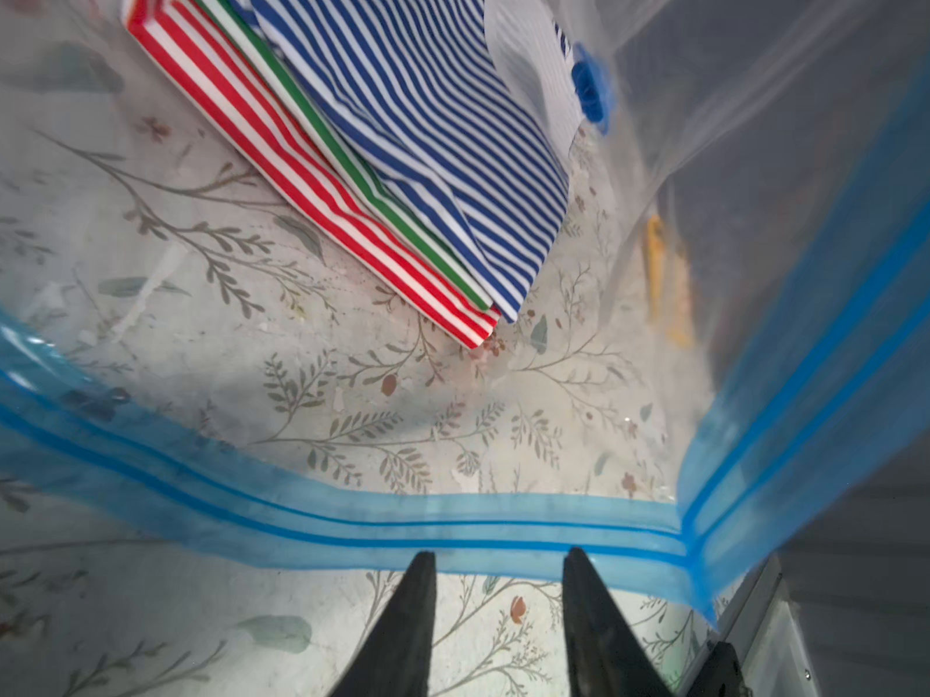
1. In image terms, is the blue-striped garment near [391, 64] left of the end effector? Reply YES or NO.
YES.
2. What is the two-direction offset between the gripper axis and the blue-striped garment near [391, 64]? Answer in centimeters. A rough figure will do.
5 cm left and 12 cm up.
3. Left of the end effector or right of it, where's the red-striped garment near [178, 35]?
Left.
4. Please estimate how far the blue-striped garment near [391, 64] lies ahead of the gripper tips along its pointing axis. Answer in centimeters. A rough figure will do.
16 cm.
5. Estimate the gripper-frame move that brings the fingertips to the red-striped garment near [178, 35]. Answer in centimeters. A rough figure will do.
11 cm left, 12 cm up and 11 cm forward.
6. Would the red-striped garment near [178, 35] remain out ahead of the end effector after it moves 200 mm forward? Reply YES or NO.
NO.
